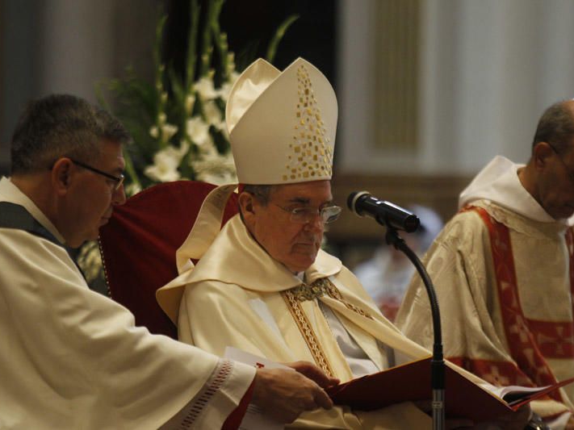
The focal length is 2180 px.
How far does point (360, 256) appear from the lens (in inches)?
685

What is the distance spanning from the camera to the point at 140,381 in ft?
20.1

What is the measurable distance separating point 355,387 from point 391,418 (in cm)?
36

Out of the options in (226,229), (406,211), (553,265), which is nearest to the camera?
(406,211)

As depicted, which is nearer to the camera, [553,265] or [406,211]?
[406,211]

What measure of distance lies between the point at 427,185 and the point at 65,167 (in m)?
10.8

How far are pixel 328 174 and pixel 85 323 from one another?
57.5 inches

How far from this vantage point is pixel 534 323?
8.55 metres

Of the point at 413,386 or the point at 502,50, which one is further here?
the point at 502,50

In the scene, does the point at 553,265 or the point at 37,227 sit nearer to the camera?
the point at 37,227

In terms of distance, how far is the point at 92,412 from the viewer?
6.06 metres

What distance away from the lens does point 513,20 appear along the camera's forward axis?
16.9 metres

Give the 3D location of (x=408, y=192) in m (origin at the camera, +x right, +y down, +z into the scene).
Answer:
(0.95, -0.18, 17.09)

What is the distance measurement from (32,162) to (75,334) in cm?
65

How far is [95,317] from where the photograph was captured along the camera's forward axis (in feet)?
20.1

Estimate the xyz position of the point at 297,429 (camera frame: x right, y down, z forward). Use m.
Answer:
(0.03, 0.65, 6.59)

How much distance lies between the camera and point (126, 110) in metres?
10.9

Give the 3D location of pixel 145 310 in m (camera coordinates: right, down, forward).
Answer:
(-0.48, 0.32, 7.34)

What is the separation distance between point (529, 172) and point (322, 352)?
1.89 meters

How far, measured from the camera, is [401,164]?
1739cm

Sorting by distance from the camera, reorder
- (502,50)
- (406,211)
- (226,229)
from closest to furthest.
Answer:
(406,211) → (226,229) → (502,50)

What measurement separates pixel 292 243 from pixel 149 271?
0.59 metres

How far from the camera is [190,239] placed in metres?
7.45
